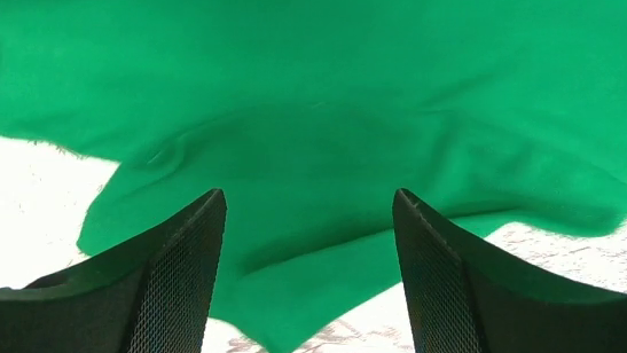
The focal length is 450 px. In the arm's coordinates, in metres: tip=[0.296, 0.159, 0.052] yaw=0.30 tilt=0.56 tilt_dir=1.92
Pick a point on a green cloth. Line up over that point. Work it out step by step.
Green cloth: pixel (305, 38)
Spot straight below the gripper: (312, 156)
Error right in the image ≈ -0.003 m
Error up in the image ≈ 0.048 m
Image right, in the arm's axes = (cos(yaw), sin(yaw)) = (cos(0.30), sin(0.30)) = (0.955, 0.296)
Image up, in the arm's axes = (-sin(yaw), cos(yaw)) = (-0.296, 0.955)
Move = error right · image right + error up · image up = -0.003 · (0.955, 0.296) + 0.048 · (-0.296, 0.955) = (-0.017, 0.045) m
New position = tip + move = (0.296, 0.159) + (-0.017, 0.045) = (0.279, 0.204) m
Length of the move = √((-0.017)² + 0.045²) = 0.048 m
Lined up to begin with (within 0.02 m)? 0.048 ≥ 0.02, so no
